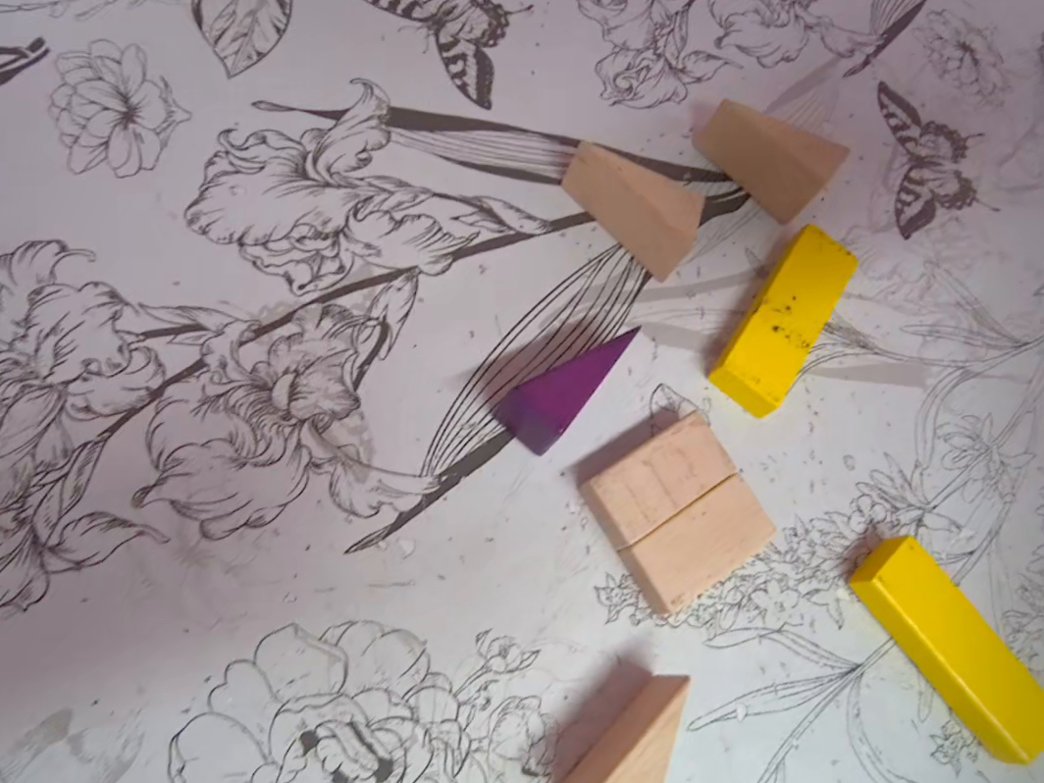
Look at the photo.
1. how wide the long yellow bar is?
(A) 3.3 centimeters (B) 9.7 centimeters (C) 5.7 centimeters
A
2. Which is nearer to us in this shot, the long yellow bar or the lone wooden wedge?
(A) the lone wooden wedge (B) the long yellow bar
A
